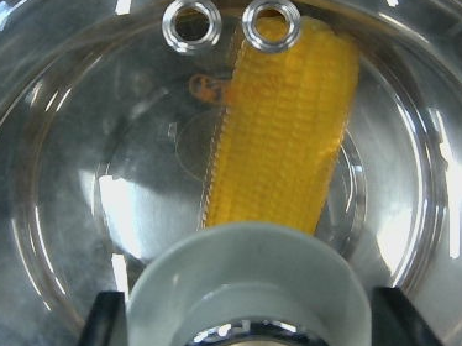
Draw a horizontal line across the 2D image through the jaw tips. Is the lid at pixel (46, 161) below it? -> Nope.
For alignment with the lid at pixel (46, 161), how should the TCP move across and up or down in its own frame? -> Left by 0.084 m, up by 0.023 m.
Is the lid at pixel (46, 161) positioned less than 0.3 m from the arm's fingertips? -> Yep.
